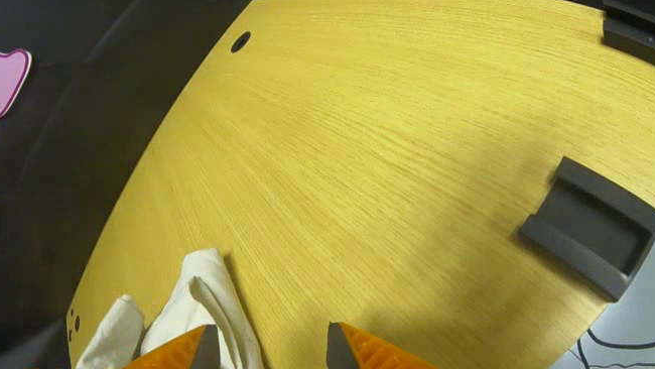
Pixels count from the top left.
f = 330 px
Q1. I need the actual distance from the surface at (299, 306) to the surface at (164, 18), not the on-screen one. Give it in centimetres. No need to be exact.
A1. 65 cm

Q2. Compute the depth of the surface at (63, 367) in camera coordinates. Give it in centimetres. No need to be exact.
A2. 59 cm

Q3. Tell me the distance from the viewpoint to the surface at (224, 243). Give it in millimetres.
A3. 332 mm

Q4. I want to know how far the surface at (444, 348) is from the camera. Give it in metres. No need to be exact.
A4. 0.16 m

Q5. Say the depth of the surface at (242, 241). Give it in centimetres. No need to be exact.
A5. 32 cm

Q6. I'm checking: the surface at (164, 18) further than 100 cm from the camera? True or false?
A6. false

